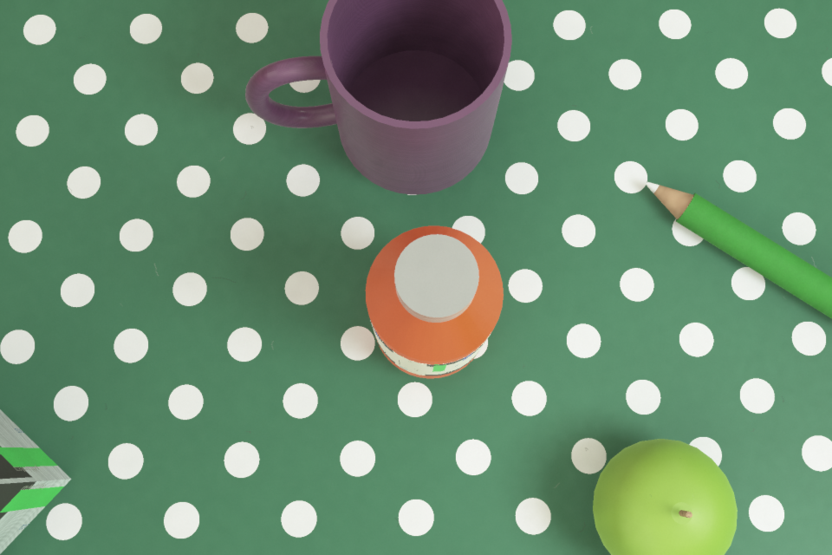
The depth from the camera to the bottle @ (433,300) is 12.9 inches.
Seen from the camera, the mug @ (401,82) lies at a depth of 18.2 inches.
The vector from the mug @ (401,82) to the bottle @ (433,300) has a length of 6.7 inches.
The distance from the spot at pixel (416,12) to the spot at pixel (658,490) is 9.2 inches.
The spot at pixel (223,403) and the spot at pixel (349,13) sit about 7.3 inches from each other.
